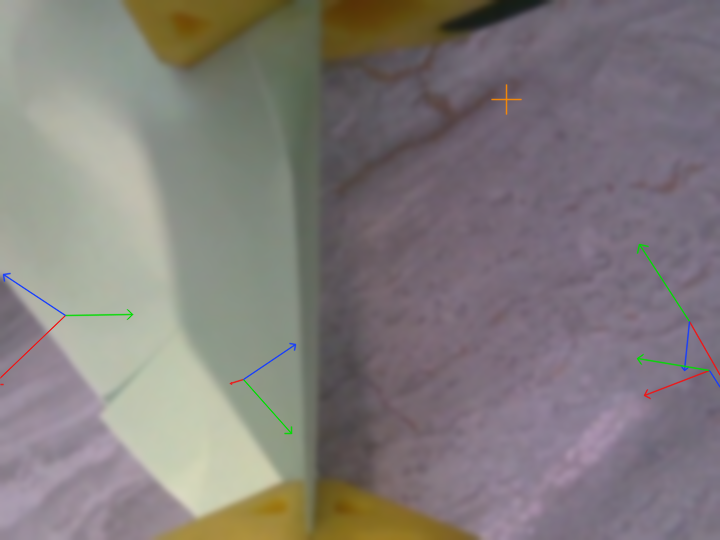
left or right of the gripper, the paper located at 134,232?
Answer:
left
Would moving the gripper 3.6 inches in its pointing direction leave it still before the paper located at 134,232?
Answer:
no
